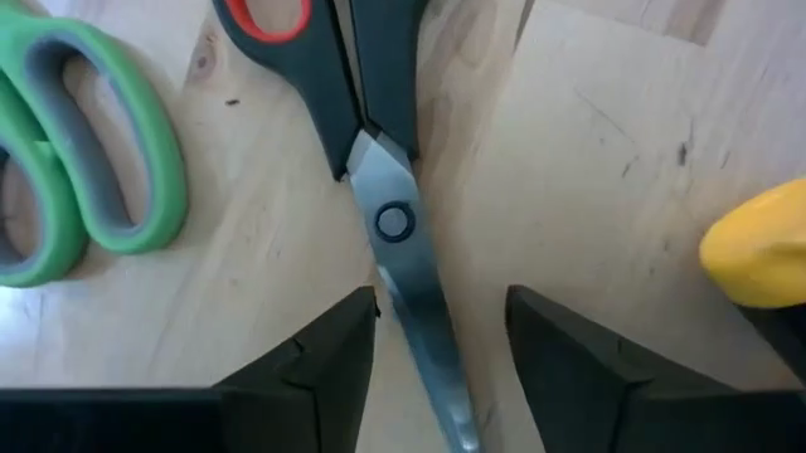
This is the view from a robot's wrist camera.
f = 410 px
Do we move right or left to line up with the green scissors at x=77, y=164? left
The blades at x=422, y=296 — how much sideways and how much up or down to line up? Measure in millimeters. left 6, up 4
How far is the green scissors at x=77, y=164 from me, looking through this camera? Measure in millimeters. 113
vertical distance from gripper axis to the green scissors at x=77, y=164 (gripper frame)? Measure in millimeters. up 34
